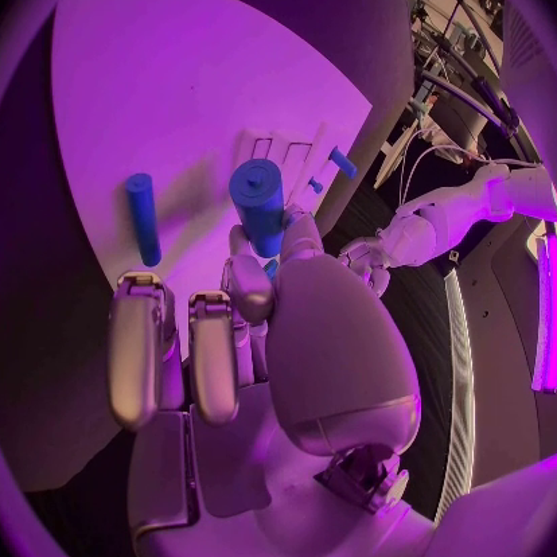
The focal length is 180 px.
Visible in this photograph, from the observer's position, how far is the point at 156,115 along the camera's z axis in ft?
0.209

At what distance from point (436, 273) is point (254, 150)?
10.845 ft

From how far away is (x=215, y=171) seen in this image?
4.76 inches

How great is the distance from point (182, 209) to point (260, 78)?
0.091m

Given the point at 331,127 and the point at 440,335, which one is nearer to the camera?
the point at 331,127

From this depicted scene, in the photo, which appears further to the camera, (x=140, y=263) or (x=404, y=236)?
(x=404, y=236)

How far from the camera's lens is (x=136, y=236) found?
0.089 m

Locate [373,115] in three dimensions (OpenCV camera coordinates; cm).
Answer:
(19.2, -26.7, 28.0)

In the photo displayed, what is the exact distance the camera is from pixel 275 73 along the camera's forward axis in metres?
0.095

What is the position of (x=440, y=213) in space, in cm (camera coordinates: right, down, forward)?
(33.4, -10.7, 27.4)

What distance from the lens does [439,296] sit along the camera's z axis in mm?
1949

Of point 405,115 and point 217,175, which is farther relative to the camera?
point 405,115

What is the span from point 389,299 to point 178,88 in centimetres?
168.0

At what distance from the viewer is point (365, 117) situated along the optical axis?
257mm

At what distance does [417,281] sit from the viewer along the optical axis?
1.772 metres

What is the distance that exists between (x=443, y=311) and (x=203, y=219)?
2886 mm

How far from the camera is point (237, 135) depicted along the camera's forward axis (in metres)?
0.113

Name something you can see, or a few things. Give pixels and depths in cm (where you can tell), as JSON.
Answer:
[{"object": "thinner blue peg", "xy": [141, 215], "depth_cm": 7.9}, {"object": "blue cylinder", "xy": [258, 202]}]
